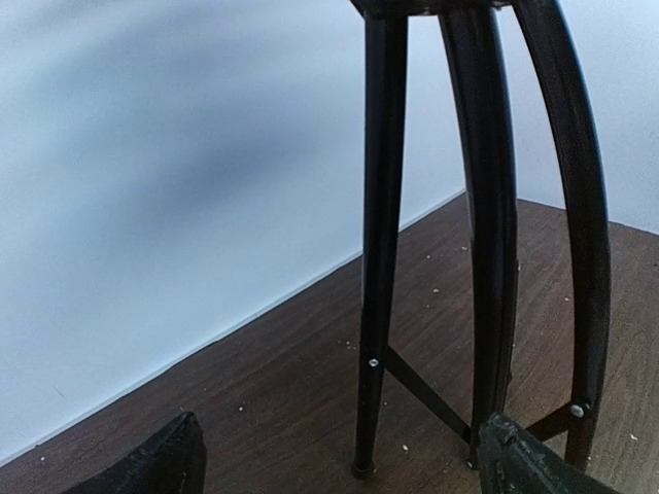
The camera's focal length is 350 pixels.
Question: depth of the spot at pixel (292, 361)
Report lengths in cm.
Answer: Roughly 39.0 cm

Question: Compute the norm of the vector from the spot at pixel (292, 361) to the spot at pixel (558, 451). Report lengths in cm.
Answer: Roughly 29.5 cm

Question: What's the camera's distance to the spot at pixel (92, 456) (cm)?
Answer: Roughly 29.6 cm

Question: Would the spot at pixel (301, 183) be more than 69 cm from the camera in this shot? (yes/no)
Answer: No

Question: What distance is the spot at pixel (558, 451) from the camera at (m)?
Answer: Roughly 0.216 m

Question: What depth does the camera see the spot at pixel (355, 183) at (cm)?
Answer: Roughly 56.0 cm

